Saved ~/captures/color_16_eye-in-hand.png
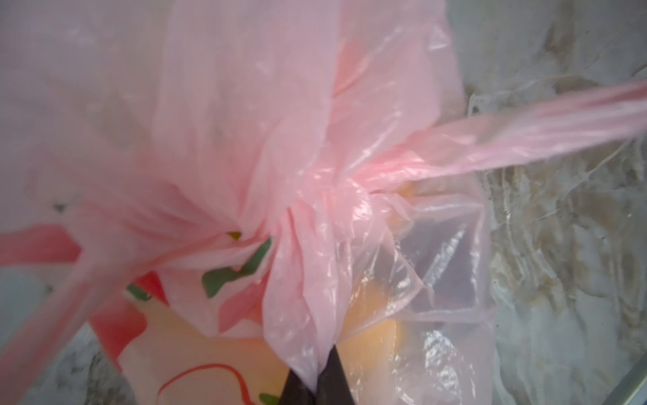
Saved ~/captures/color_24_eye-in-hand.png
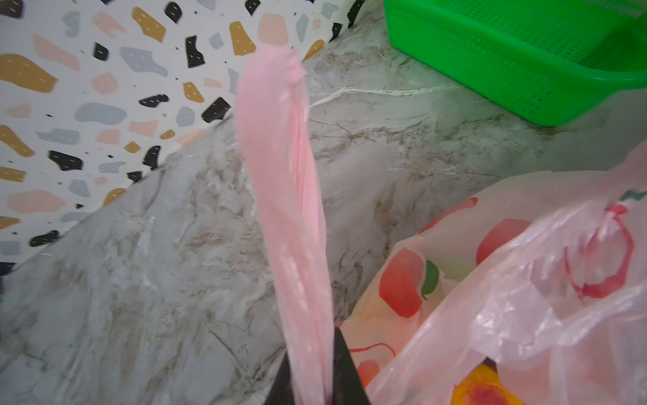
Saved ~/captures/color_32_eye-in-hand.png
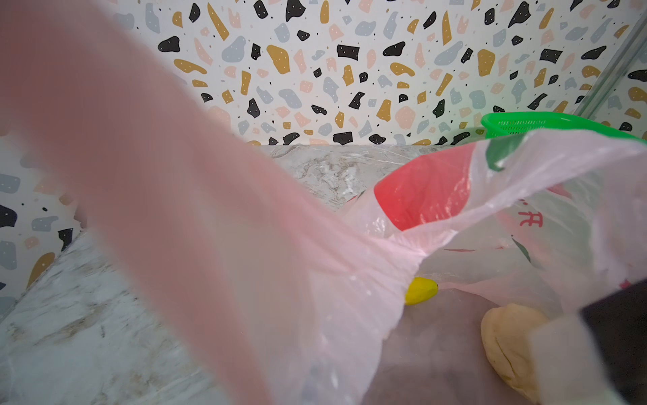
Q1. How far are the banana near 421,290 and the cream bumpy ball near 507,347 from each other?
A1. Around 9.2 cm, point to point.

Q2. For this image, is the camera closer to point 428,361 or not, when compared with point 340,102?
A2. Yes

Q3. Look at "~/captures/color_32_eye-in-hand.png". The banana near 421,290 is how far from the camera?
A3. 28.7 cm, roughly.

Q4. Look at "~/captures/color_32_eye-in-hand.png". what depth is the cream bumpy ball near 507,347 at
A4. Roughly 23.2 cm.

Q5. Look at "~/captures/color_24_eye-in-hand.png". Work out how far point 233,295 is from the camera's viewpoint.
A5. Estimated at 30.7 cm.

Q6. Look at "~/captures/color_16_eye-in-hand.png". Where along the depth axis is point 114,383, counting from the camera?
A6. I'd say 17.0 cm.

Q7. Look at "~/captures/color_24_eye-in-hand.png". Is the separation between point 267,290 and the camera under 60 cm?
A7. Yes

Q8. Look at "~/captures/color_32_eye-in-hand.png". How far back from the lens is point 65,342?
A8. 26.0 cm, roughly.

